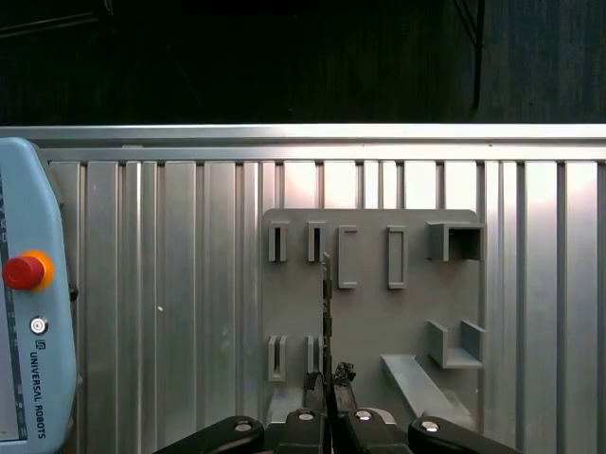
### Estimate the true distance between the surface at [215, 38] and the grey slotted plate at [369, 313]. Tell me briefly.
1.166 m

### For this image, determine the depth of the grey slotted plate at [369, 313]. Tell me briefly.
Depth: 0.362 m.

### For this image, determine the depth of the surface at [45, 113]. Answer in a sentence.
I'd estimate 1.232 m.

